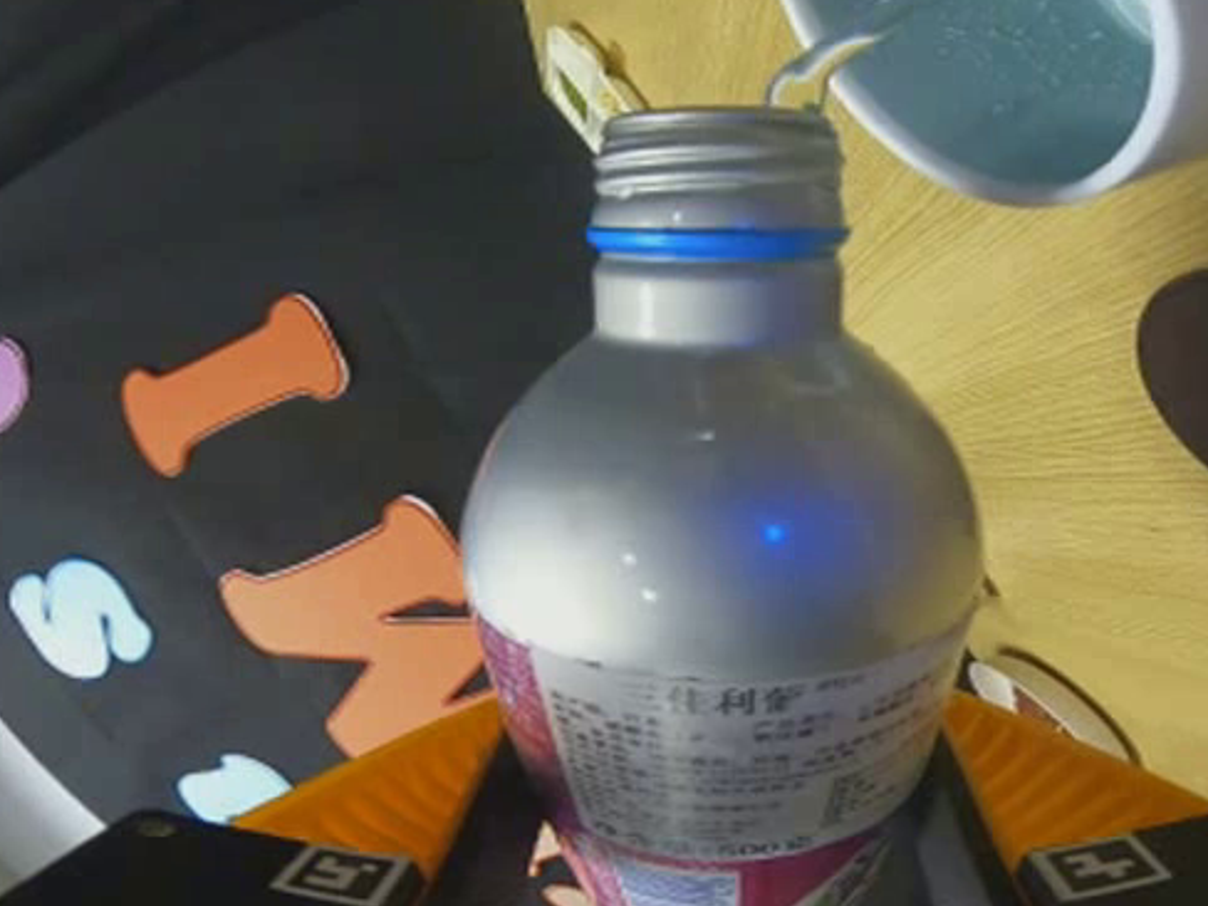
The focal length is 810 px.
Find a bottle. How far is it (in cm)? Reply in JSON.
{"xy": [726, 538], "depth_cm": 7.6}
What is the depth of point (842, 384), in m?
0.085
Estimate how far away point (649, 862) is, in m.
0.096
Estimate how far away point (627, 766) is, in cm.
8.5
